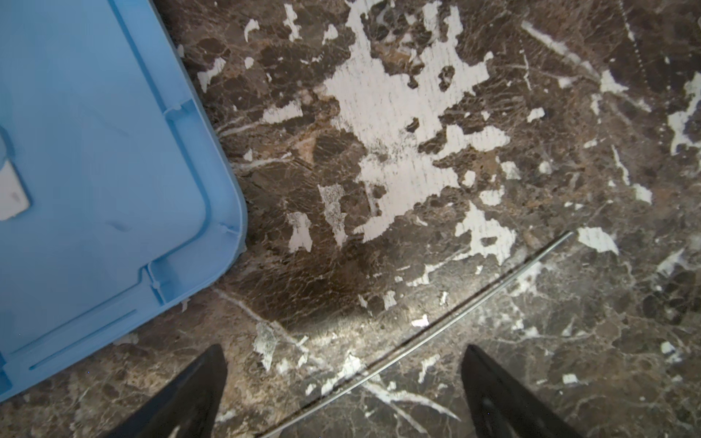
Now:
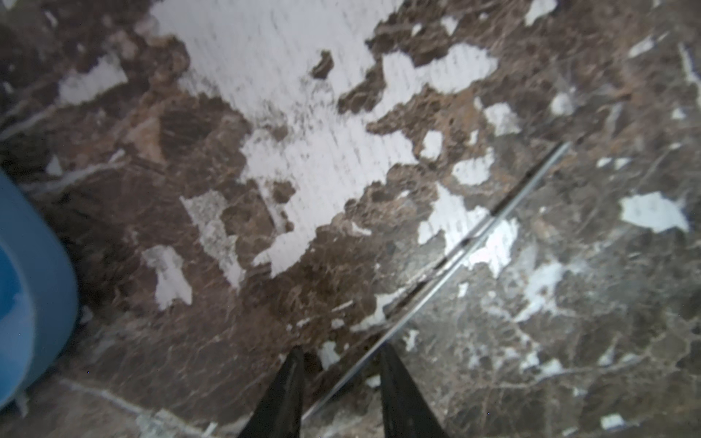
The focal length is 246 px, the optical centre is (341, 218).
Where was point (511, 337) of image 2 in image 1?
[507, 306]
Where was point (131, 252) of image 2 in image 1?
[280, 213]
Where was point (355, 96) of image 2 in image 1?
[428, 144]
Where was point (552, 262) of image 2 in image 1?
[535, 261]
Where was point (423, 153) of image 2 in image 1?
[463, 182]
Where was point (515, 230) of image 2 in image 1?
[514, 237]
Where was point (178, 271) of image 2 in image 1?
[306, 229]
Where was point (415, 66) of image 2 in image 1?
[464, 133]
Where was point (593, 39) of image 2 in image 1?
[564, 135]
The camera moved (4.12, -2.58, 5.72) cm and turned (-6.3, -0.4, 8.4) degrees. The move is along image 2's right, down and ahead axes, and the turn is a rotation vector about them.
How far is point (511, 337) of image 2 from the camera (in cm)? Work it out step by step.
In image 1: (507, 306)
Lens distortion: small, but non-square pixels can throw off triangulation
Depth by eye ≈ 9.8 cm
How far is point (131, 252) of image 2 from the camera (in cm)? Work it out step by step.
In image 1: (280, 213)
Lens distortion: small
Corrected for the turn = (280, 213) rotated by (6.3, 0.4, -8.4) degrees = (279, 195)
Parallax in x = 279 - 131 = 148 px
Pixels from centre = 279 - 341 = -62 px
Depth = (focal length * move right - pixels from centre * move ahead) / parallax = (246 * 4.12 - (-62) * 5.72) / 148 = (1013.52 - (-354.64)) / 148 = 1368.16 / 148 = 9.2 cm
